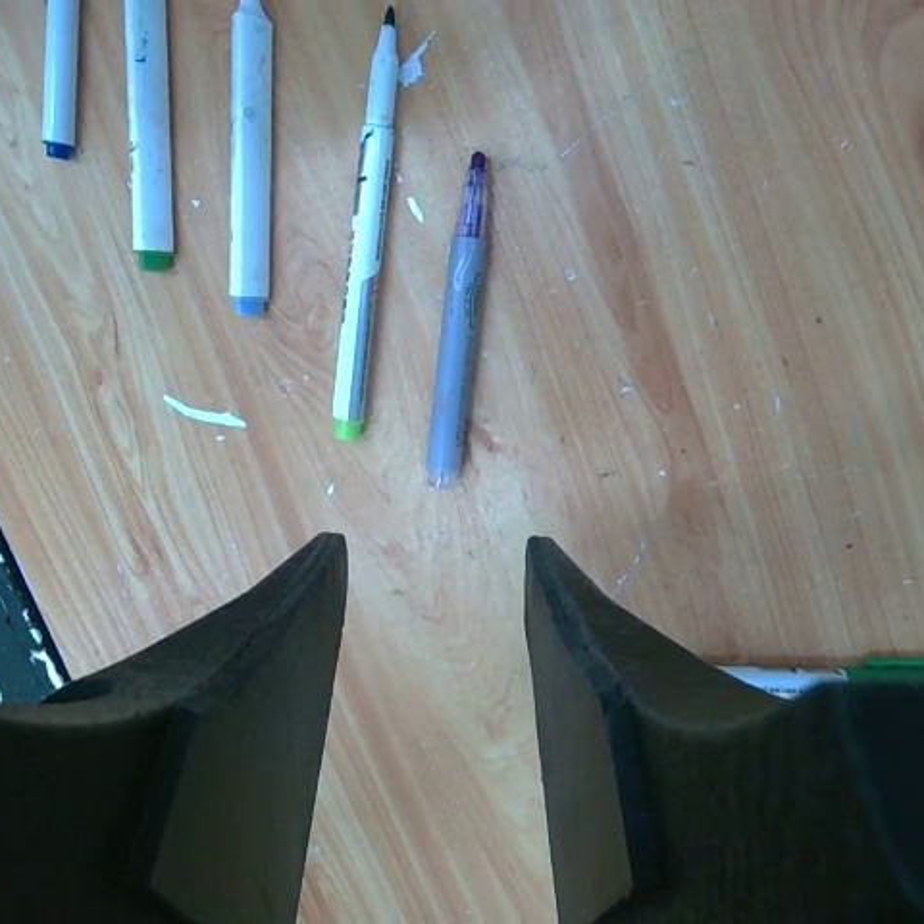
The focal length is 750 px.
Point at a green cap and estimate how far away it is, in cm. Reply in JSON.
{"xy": [156, 260], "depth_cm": 25.6}
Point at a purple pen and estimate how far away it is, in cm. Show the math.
Location: (468, 249)
Edge pixels: (442, 486), (479, 153)
Size in the image = sqrt((479 - 442)^2 + (486 - 153)^2) = 335 px
Physical size ≈ 10.5 cm
Depth = focal length * physical size / size in the image = 750 * 10.5 / 335 = 23.5 cm
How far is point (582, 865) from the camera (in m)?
0.08
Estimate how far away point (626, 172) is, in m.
0.22
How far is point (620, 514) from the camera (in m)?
0.25
